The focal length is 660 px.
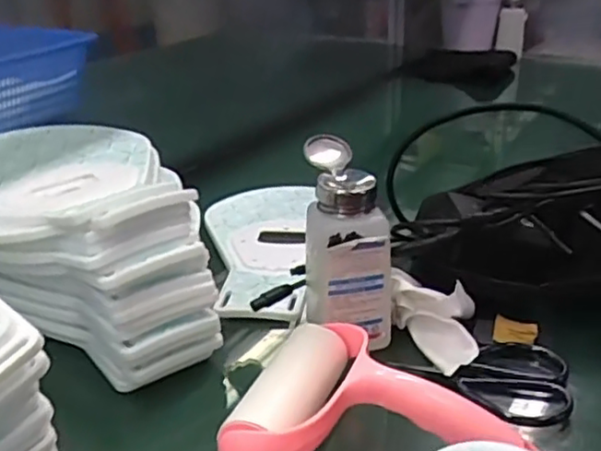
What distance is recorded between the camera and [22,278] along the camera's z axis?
490 mm

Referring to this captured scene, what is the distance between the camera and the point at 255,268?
582 mm

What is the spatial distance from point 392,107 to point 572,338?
0.793m

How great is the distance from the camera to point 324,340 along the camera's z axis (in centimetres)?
43.6

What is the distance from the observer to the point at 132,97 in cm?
165.7

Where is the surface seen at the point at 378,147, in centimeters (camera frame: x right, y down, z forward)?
(16.9, -17.0, 143.7)

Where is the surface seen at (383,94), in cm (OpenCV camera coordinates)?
(15.4, -24.1, 121.9)

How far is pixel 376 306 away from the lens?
460mm

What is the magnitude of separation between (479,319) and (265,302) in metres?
0.167

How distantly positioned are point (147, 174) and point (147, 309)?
0.494 feet

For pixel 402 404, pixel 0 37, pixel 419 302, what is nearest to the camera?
pixel 402 404

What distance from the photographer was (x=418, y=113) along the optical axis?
126.8cm

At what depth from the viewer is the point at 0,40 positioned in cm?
108.6

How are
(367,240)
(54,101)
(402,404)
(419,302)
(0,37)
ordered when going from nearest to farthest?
1. (402,404)
2. (367,240)
3. (419,302)
4. (54,101)
5. (0,37)

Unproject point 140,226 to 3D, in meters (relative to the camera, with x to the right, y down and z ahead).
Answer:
(-0.097, 0.001, 0.412)

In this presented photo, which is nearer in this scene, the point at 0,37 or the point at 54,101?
the point at 54,101

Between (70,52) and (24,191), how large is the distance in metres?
0.538

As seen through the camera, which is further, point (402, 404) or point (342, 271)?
point (342, 271)

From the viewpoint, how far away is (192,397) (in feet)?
1.568

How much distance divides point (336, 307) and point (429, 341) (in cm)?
7.3

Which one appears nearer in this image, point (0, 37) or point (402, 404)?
point (402, 404)

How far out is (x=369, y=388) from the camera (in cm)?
36.6

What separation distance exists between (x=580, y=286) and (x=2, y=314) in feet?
1.268
